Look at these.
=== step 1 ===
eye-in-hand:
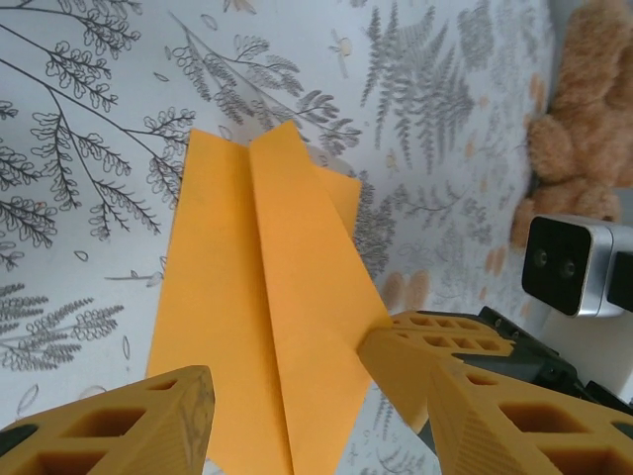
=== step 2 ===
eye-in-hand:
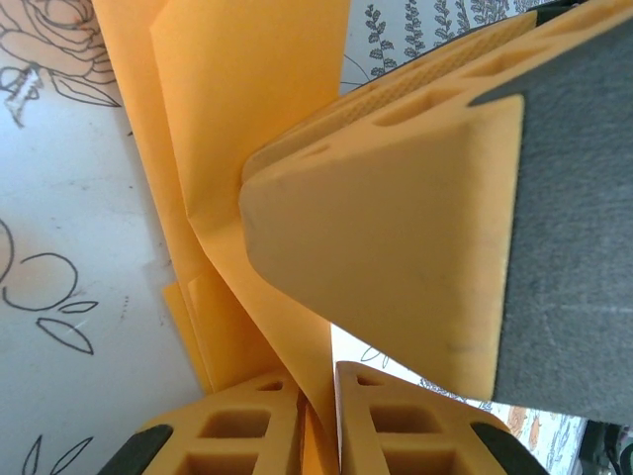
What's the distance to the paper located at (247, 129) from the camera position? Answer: 7cm
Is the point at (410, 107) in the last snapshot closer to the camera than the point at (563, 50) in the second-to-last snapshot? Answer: Yes
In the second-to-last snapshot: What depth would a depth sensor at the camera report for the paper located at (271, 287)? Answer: 16cm
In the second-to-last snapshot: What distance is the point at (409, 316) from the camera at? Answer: 19cm
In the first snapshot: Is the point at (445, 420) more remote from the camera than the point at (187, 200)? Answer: No
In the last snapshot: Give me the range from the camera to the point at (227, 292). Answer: 8cm
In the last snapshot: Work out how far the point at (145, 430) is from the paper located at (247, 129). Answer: 5cm
